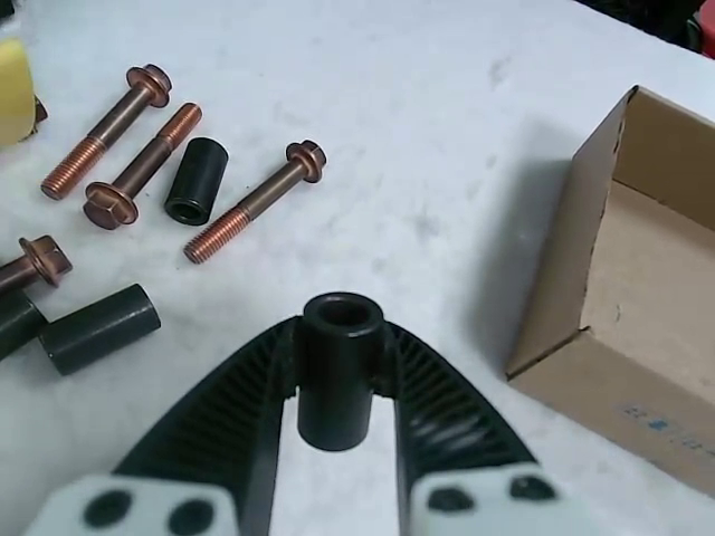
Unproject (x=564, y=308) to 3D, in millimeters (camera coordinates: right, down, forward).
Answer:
(71, 14, 181)

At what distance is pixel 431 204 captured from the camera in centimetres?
24.2

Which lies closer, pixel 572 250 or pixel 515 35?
pixel 572 250

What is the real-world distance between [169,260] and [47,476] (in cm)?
8.1

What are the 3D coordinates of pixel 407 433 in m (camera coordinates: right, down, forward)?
(0.007, 0.030, 0.092)

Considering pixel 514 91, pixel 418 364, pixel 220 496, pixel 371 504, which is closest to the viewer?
pixel 220 496

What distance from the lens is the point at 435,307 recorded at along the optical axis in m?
0.21

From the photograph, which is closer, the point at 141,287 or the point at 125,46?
the point at 141,287

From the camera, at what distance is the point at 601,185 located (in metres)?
0.21

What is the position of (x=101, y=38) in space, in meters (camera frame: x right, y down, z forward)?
(-0.130, -0.113, 0.248)

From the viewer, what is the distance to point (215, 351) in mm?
181

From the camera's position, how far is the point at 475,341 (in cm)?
20.8

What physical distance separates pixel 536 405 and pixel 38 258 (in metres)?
0.19

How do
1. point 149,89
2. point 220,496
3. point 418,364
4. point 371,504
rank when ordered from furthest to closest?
point 149,89 > point 371,504 > point 418,364 > point 220,496

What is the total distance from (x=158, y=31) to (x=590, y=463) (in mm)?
282

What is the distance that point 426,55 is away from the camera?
306 millimetres

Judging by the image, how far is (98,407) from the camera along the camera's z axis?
6.45 inches

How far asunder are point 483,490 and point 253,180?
0.582ft

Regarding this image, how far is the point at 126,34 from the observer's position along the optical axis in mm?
254

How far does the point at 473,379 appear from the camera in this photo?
199 mm

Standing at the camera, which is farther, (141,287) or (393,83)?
(393,83)

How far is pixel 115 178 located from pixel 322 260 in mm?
91

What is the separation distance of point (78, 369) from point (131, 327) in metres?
0.02
